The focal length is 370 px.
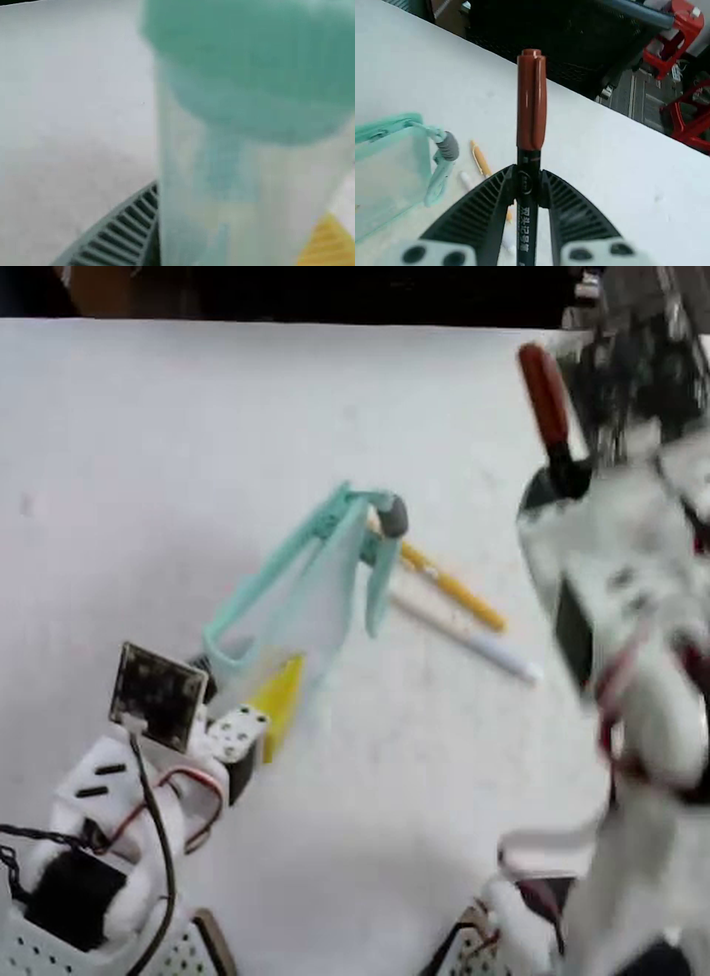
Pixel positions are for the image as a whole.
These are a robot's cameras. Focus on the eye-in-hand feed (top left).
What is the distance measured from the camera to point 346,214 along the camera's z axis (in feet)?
0.813

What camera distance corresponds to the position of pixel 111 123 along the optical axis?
1.010 ft

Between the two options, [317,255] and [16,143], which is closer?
[317,255]

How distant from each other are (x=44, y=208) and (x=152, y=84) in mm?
137

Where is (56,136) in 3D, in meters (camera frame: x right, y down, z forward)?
(-0.094, 0.002, 0.300)

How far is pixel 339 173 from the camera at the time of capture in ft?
0.852

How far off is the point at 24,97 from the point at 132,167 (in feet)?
0.403

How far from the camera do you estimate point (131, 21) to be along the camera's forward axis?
0.405 m

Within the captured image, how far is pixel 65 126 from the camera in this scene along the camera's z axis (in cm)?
30.7

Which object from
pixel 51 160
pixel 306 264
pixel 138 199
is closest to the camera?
pixel 306 264

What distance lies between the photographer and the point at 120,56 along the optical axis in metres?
0.366

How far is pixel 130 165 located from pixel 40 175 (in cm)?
6.3

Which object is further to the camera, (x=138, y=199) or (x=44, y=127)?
(x=44, y=127)

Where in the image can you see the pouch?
(271, 76)

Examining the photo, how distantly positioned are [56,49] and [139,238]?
31.2cm

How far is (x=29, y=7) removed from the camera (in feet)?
1.395

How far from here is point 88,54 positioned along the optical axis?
0.367 metres

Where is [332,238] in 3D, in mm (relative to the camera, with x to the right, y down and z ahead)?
(40, 28, 97)
